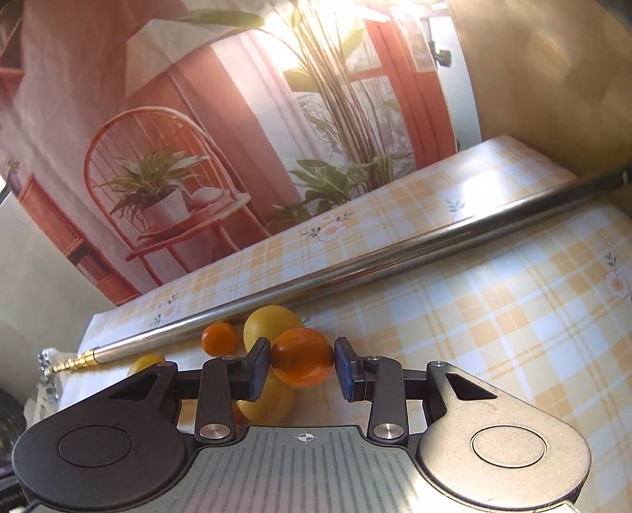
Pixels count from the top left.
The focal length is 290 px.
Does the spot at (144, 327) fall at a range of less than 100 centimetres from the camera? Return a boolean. true
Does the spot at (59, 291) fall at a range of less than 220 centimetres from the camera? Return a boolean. true
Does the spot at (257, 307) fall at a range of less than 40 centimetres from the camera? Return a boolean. true
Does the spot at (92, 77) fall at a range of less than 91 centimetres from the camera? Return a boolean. true
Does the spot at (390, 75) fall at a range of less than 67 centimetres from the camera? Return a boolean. true
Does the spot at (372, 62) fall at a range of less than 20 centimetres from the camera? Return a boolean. false
